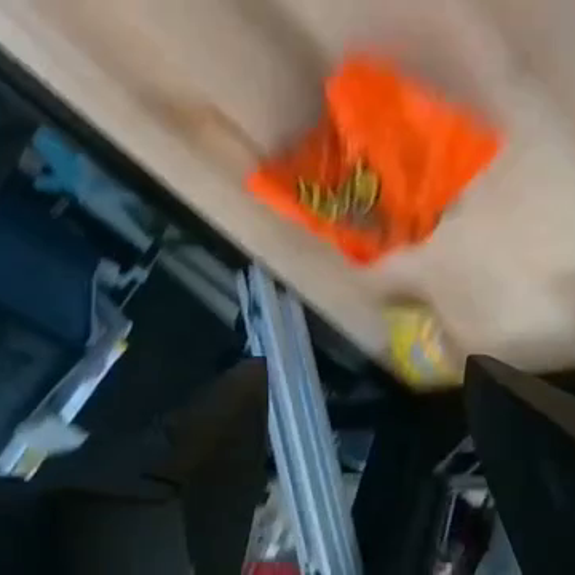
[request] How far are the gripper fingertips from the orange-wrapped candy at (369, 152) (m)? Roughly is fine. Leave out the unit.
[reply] 0.06
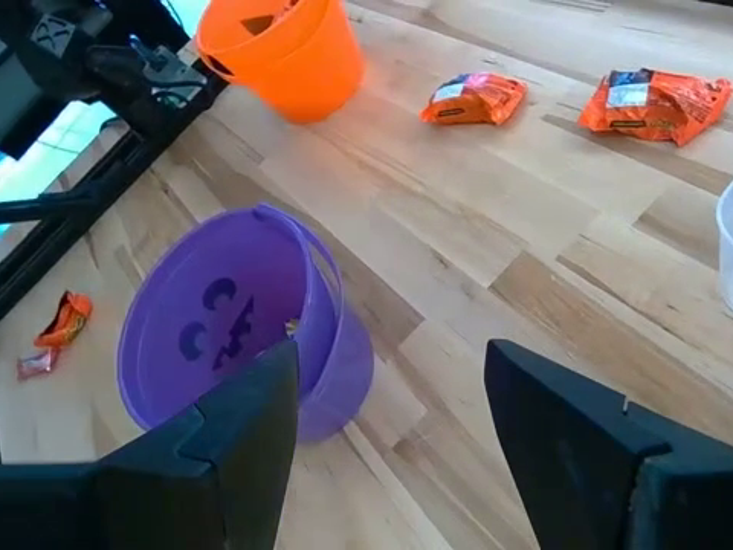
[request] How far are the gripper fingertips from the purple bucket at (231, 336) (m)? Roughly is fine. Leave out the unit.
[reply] 0.30
